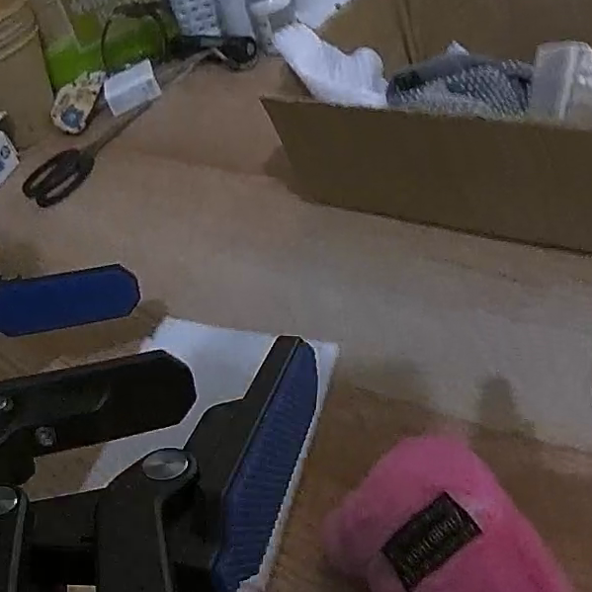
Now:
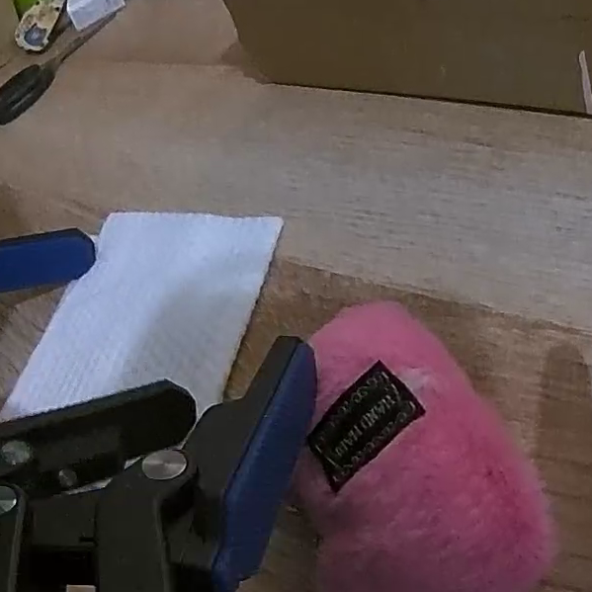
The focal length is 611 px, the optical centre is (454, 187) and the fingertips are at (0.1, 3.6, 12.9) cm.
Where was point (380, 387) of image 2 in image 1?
[447, 512]
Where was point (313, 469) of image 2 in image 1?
[385, 570]
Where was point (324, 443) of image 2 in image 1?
[397, 551]
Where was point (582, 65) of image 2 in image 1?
out of view
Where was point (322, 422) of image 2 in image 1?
[395, 535]
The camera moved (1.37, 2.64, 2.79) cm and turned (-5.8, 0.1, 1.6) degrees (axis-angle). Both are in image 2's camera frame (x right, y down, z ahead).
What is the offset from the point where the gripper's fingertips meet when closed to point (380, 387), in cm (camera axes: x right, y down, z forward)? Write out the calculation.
Match in image 1: (447, 512)
Lens distortion: large, but it has little effect on this depth
With the camera's turn undone = (447, 512) rotated by (5.8, -0.1, -1.6) degrees = (454, 437)
Parallax in x = 454 − 380 = 74 px
Pixels from centre = 454 − 454 = 0 px
Depth = (focal length × move right − pixels from centre × move ahead) ÷ parallax = (611 × 1.37 − 0 × 2.79) ÷ 74 = (837.07 − 0) ÷ 74 = 837.07 ÷ 74 = 11.3 cm
Right of the camera ≈ -1.4 cm
Down from the camera ≈ 3.9 cm
From the fingertips = (right, down, depth) − fingertips = (-1.4, 3.9, 11.3) − (0.1, 3.6, 12.9) = (-1.5, 0.3, -1.6) cm
Between the fingers? yes
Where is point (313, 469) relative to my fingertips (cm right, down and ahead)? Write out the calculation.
Match in image 1: (385, 570)
Lens distortion: large, but it has little effect on this depth
With the camera's turn undone = (385, 570) rotated by (5.8, -0.1, -1.6) degrees = (397, 490)
Parallax in x = 397 − 313 = 84 px
Pixels from centre = 397 − 454 = -57 px
Depth = (focal length × move right − pixels from centre × move ahead) ÷ parallax = (611 × 1.37 − (-57) × 2.79) ÷ 84 = (837.07 − (-159.03)) ÷ 84 = 996.1 ÷ 84 = 11.9 cm
Right of the camera ≈ -3.0 cm
Down from the camera ≈ 6.1 cm
From the fingertips = (right, down, depth) − fingertips = (-3.0, 6.1, 11.9) − (0.1, 3.6, 12.9) = (-3.1, 2.5, -1.0) cm
Between the fingers? no
